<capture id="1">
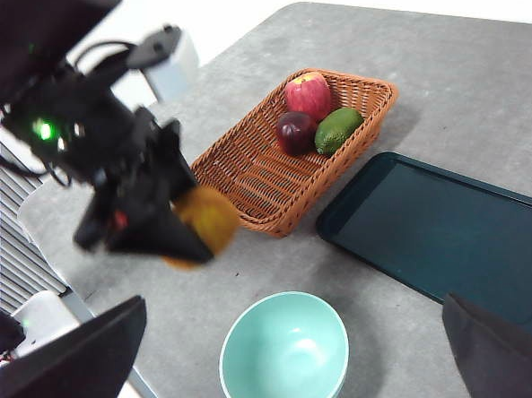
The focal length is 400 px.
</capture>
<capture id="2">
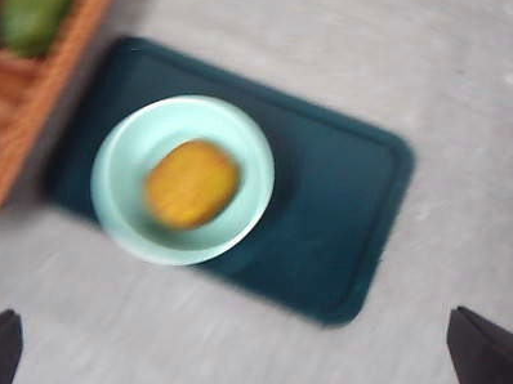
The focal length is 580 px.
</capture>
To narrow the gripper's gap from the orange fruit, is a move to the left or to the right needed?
left
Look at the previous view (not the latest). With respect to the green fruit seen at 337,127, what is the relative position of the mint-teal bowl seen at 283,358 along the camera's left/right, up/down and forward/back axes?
left by 2.7 inches, down by 10.4 inches and back by 5.2 inches
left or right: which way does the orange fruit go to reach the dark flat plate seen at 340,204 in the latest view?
right
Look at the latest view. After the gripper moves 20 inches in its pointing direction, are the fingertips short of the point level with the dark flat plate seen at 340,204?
no
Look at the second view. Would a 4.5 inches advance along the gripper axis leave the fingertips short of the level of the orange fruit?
yes
